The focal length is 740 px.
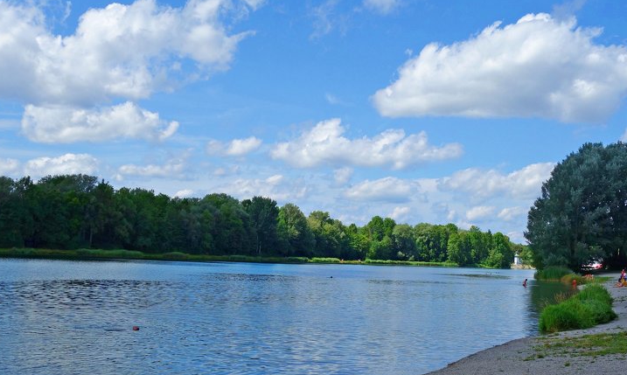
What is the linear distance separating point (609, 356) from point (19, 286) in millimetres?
48273

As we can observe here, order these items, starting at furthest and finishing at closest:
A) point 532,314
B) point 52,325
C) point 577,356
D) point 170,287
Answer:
1. point 170,287
2. point 532,314
3. point 52,325
4. point 577,356

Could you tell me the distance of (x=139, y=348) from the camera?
27.9 metres

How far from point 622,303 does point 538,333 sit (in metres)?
14.0

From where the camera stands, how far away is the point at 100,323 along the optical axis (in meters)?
35.5

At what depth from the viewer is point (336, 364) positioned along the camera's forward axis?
1001 inches

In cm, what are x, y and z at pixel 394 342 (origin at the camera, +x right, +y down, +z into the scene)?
(359, 683, 3250)

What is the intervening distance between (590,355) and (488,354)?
5169 millimetres

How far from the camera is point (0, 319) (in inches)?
1391

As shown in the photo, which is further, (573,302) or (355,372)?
(573,302)

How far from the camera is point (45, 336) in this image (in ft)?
98.5

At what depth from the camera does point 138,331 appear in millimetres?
33031

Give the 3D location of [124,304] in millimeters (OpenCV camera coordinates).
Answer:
(-11978, 7440, 46926)

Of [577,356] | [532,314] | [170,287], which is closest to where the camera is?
[577,356]

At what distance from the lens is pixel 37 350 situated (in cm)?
2620

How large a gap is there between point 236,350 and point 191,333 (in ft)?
18.1

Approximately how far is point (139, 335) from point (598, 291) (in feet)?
91.6

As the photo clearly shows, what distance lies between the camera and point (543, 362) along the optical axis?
21.9 metres

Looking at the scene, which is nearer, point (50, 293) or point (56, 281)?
point (50, 293)

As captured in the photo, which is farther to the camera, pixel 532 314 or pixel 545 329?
pixel 532 314

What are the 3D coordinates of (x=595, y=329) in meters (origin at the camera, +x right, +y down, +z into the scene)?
(12.41, 6.23, 32.32)

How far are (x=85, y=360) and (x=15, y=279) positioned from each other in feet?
151

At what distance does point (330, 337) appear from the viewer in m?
33.2
